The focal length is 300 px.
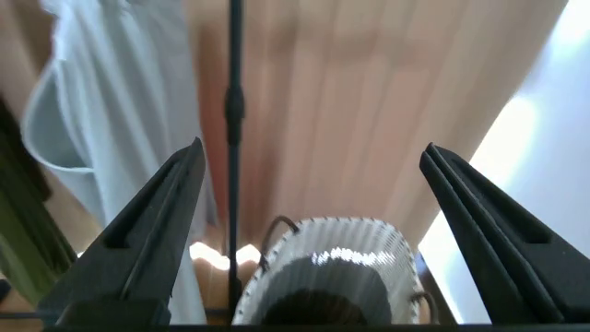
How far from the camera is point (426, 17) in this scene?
0.666 metres

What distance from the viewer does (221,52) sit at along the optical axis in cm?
62.6

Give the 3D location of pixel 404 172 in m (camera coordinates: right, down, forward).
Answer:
(0.357, 0.023, 0.981)

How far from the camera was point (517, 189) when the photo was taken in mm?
765

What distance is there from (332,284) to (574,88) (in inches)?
29.52

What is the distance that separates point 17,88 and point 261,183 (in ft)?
1.917

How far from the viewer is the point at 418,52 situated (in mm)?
719

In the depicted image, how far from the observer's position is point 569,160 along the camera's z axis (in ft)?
2.180

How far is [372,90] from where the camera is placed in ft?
2.513

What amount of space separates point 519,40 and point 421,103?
0.819ft

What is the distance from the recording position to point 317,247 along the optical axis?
80.1 centimetres

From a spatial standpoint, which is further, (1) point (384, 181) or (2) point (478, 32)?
(1) point (384, 181)

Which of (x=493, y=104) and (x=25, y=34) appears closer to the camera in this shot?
(x=25, y=34)

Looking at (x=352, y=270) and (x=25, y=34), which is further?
(x=352, y=270)

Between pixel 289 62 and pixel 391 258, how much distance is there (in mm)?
535

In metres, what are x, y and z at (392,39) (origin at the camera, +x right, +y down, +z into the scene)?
(0.222, -0.289, 0.684)

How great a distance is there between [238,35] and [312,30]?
0.291m

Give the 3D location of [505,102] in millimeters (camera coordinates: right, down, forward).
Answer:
(567, -170, 805)

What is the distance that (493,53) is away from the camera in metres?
0.723

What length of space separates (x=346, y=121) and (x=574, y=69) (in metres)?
0.494

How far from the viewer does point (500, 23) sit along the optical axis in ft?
2.206
